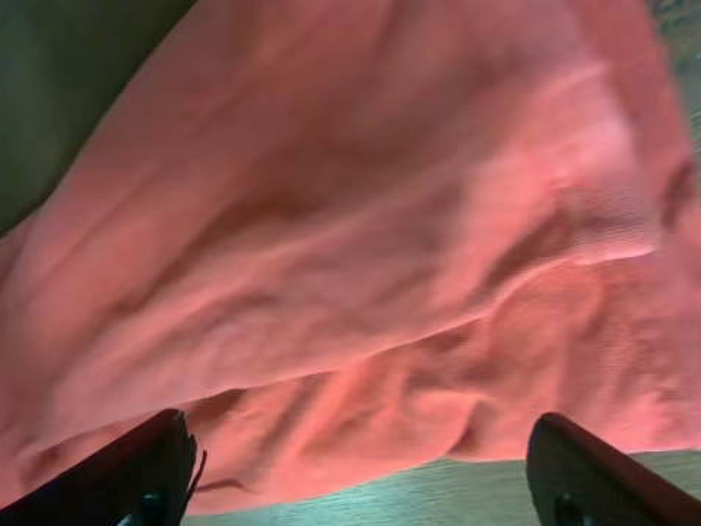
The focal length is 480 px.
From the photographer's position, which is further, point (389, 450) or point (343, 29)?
point (389, 450)

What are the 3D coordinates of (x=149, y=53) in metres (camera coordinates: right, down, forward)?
(-0.074, -0.077, 0.174)

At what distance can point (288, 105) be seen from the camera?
16.1 centimetres

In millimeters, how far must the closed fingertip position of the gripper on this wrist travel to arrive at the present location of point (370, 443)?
113

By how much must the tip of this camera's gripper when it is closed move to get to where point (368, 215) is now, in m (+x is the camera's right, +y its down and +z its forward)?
(0.005, -0.050, 0.064)

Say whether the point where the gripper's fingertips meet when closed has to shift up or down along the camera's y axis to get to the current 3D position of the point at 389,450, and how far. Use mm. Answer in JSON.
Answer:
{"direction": "down", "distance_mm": 44}

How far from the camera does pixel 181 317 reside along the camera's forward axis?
0.20 m

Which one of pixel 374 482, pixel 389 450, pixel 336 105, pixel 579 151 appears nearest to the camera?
pixel 579 151

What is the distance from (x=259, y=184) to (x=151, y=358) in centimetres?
10.2

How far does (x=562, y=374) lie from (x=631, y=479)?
0.10 meters

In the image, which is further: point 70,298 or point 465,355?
point 70,298

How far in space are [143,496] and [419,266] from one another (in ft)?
0.35

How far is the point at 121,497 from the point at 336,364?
0.389 ft

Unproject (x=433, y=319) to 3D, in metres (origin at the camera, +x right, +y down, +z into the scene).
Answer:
(0.029, 0.019, 0.164)

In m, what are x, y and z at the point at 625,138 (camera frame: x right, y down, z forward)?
(0.073, -0.033, 0.124)

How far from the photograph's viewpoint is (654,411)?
0.484 feet

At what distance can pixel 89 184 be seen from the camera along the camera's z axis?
20.0cm

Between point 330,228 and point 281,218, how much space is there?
20 mm

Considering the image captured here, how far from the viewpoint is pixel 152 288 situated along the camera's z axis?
0.20 meters

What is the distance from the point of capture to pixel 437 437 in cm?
18.6

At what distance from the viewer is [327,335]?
0.593 feet

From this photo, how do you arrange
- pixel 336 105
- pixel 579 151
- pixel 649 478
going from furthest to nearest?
pixel 336 105 > pixel 579 151 > pixel 649 478

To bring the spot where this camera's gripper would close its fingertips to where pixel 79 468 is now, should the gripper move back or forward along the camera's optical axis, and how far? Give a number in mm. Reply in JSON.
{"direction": "back", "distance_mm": 27}

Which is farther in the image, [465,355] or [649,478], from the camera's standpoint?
[465,355]

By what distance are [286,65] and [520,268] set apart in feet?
0.33

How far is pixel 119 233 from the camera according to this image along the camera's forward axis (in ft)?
0.67

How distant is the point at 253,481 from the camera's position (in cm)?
22.9
